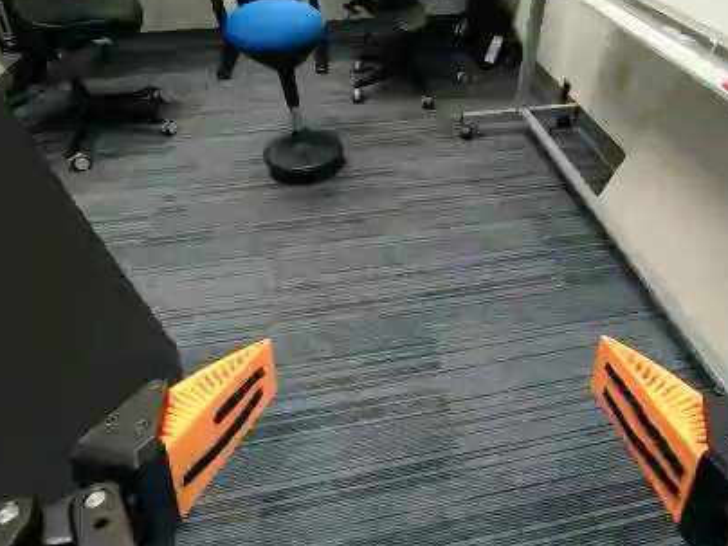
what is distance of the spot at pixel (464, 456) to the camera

0.971 meters

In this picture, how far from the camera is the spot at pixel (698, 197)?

1.024 meters

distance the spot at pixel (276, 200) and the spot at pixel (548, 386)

1.172 meters

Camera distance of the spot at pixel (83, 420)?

0.722 meters

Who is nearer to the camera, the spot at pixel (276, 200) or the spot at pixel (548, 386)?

the spot at pixel (548, 386)

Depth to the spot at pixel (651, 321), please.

1.146 meters

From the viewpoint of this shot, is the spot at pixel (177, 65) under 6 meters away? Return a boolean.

true

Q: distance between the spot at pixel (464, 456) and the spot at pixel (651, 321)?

0.687 meters

